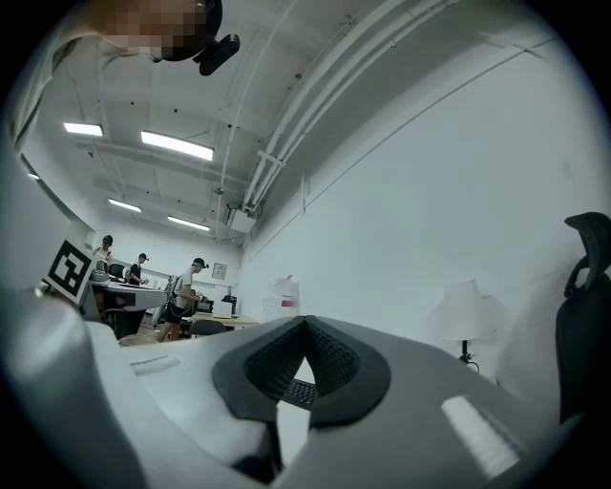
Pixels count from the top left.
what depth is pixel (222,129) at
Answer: Approx. 2.04 m.
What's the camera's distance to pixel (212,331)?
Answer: Approx. 1.43 m.
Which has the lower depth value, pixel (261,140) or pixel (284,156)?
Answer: Pixel (284,156).
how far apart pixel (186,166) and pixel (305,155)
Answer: Approx. 2.80 m.
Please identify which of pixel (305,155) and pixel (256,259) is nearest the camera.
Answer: Pixel (305,155).
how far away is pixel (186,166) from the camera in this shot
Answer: Approx. 2.56 m.
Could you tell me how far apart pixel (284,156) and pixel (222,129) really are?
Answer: Approx. 1.60 m.
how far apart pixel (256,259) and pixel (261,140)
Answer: Approx. 2.56 m.
